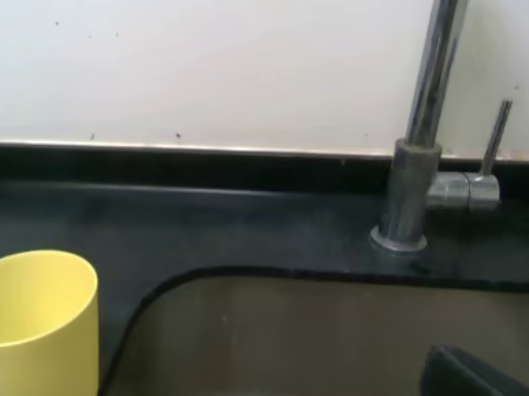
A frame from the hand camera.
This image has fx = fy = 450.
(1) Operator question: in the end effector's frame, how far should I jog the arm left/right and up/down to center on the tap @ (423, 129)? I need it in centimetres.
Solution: 17.2 centimetres right, then 4.4 centimetres down
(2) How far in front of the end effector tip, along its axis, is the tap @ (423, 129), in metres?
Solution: 0.281 metres
